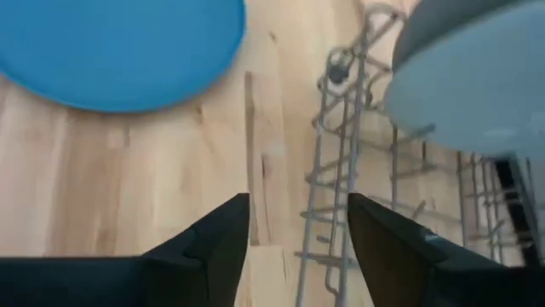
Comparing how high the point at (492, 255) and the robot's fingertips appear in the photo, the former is lower.
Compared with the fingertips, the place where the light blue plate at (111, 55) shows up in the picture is higher.
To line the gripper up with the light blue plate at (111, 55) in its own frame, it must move 2.1 inches up.
